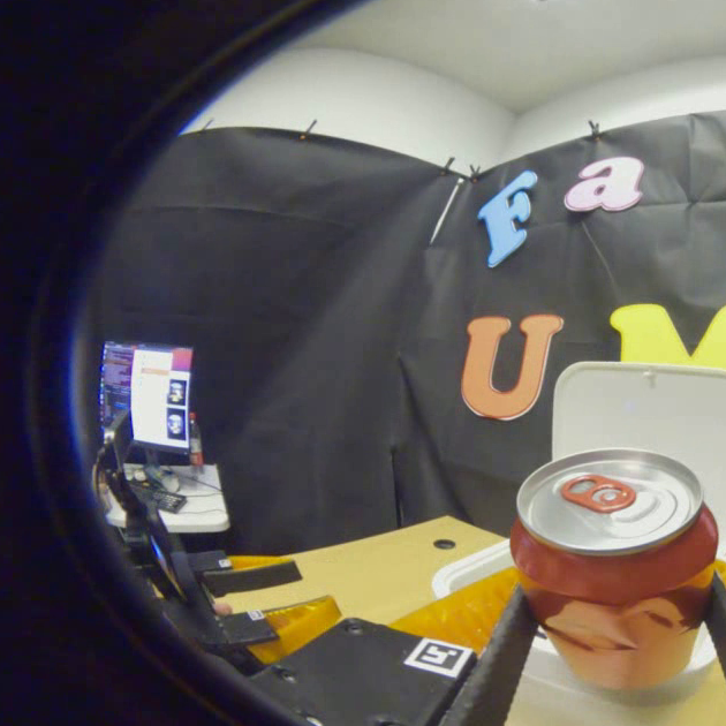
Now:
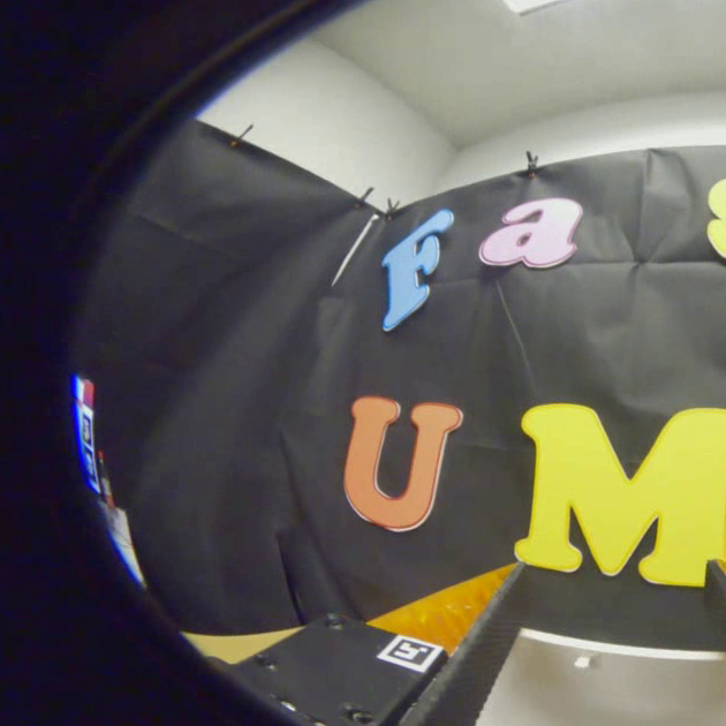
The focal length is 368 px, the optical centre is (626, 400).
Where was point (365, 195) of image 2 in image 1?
[448, 164]
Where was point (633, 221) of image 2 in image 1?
[684, 172]
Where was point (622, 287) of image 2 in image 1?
[680, 221]
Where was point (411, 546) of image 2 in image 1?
[518, 433]
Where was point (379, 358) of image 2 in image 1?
[488, 288]
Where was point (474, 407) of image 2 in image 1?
[572, 314]
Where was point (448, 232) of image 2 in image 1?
[534, 188]
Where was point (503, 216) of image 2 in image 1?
[579, 173]
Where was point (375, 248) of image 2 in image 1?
[468, 205]
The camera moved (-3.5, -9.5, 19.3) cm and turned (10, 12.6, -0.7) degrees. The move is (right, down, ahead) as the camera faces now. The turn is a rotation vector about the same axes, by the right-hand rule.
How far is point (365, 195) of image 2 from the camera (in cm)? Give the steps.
Same point in image 1: (448, 164)
Lens distortion: too large to triangulate
Depth by eye ≈ 79.9 cm
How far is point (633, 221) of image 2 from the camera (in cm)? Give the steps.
Same point in image 1: (684, 172)
Lens distortion: too large to triangulate
Depth by eye ≈ 62.8 cm
